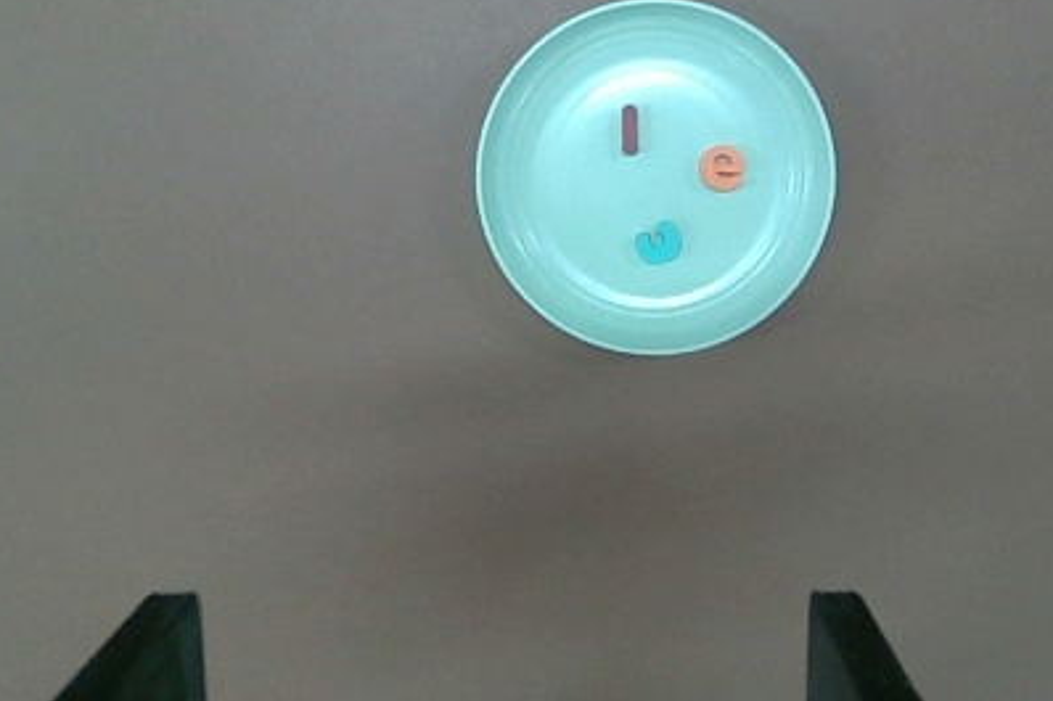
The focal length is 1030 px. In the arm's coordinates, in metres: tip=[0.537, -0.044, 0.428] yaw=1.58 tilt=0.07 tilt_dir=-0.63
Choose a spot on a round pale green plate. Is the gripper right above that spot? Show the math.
Round pale green plate: pixel (575, 207)
Where the gripper would land: (589, 225)
Error right in the picture ≈ -0.008 m
Error up in the picture ≈ 0.010 m
Picture right, in the arm's axes = (cos(yaw), sin(yaw)) = (cos(1.58), sin(1.58)) = (-0.009, 1.000)
Picture up, in the arm's axes = (-sin(yaw), cos(yaw)) = (-1.000, -0.009)
Move = error right × picture right + error up × picture up = -0.008 × (-0.009, 1.000) + 0.010 × (-1.000, -0.009) = (-0.010, -0.008) m
New position = tip + move = (0.537, -0.044) + (-0.010, -0.008) = (0.527, -0.052) m
Distance to move = √((-0.010)² + (-0.008)²) = 0.013 m
Lined up (within 0.02 m)? 0.013 < 0.02, so yes
